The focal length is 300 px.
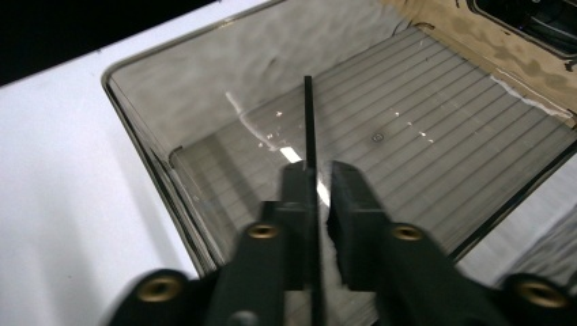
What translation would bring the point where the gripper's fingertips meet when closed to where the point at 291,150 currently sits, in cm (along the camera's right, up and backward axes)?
(-0.6, 1.5, -9.3)

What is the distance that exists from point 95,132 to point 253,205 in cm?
13.9

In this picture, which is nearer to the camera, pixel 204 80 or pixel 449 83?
pixel 204 80

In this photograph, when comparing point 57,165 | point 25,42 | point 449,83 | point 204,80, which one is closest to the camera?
point 204,80

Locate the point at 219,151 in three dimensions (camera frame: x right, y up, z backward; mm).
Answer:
(-48, 8, -208)

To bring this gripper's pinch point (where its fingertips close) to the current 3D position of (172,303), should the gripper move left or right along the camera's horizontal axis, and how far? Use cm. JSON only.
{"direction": "left", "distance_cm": 2.9}

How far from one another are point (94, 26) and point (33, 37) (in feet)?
0.177

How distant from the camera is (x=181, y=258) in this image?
6.79 inches

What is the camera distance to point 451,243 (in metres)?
0.168

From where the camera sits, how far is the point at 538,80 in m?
0.213

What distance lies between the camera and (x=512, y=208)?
6.95 inches

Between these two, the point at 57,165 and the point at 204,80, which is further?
the point at 57,165

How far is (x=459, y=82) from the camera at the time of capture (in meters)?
0.230

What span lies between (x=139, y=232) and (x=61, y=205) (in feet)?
0.199

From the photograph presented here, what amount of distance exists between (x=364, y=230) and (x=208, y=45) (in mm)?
140

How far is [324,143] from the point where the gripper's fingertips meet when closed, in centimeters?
9.8

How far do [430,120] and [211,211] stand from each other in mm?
165

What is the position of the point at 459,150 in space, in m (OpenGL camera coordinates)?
(0.116, 0.009, -0.199)

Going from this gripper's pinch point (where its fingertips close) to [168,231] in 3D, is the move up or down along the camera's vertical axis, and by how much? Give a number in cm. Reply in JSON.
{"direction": "down", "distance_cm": 3.6}

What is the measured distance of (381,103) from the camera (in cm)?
22.2

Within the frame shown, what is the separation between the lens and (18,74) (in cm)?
26.4

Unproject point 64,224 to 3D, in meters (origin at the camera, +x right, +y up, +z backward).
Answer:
(-0.142, -0.040, -0.187)

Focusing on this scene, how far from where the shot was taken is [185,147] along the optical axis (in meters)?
0.210

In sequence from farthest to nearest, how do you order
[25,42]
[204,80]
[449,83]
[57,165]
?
[25,42]
[449,83]
[57,165]
[204,80]

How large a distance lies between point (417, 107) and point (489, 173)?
0.215ft

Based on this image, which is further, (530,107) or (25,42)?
(25,42)

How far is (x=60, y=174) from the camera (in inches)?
8.10
